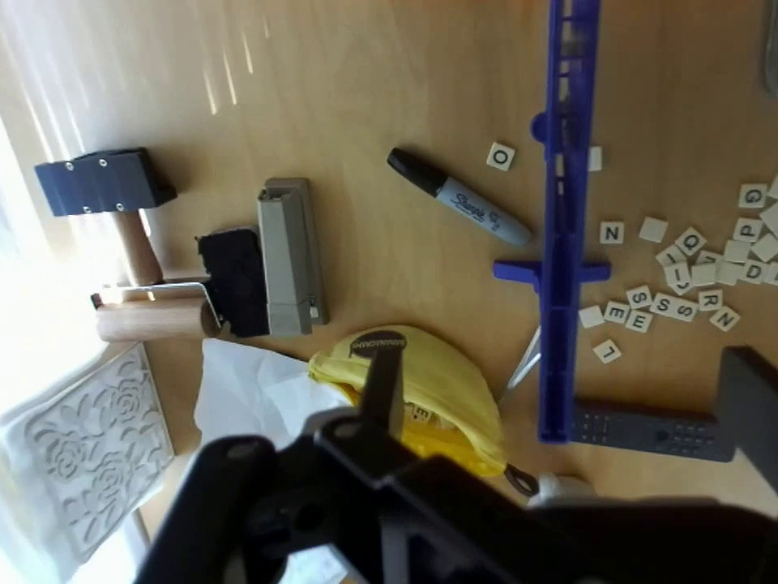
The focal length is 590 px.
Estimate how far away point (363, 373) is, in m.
0.53
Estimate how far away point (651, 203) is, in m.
0.48
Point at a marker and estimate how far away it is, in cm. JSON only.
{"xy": [476, 213], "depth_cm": 49.2}
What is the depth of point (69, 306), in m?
0.59
